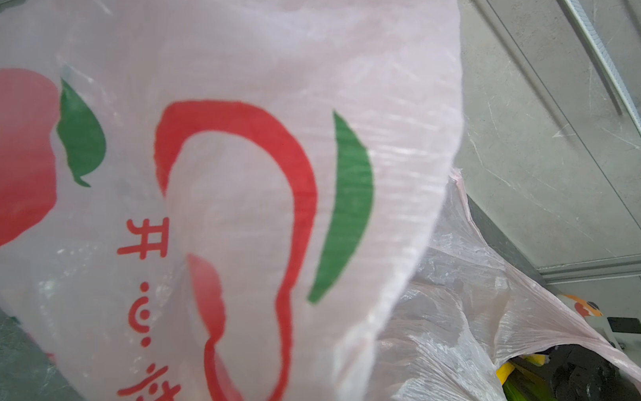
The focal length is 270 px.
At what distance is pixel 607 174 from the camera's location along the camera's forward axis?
1.962 ft

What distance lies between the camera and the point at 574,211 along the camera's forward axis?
68.4cm

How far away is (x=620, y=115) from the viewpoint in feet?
1.650

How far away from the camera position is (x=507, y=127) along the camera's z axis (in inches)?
22.57

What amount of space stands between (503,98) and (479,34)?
136 millimetres

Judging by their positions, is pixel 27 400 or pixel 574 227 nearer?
pixel 27 400

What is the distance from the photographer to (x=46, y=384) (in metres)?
0.169

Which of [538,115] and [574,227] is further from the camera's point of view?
[574,227]

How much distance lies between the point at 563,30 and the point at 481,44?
11.0 centimetres

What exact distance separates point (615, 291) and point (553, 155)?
41.7 cm

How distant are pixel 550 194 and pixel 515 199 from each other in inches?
2.69

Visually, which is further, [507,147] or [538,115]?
[507,147]

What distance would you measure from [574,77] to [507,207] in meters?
0.333

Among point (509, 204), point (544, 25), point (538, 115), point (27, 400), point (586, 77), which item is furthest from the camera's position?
point (509, 204)

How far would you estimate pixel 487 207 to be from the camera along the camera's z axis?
735 mm

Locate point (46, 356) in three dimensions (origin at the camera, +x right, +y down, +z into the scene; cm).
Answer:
(-18.5, 9.8, 17.3)

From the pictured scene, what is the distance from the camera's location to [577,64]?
46.0 centimetres

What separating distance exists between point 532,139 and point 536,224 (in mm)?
273

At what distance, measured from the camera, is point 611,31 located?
41.9 centimetres

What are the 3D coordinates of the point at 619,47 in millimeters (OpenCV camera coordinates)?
(468, -226, 431)

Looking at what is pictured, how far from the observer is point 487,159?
63.7cm

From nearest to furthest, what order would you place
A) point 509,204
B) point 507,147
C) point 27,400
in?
point 27,400, point 507,147, point 509,204

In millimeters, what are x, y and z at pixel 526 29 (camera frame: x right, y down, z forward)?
(335, -263, 439)
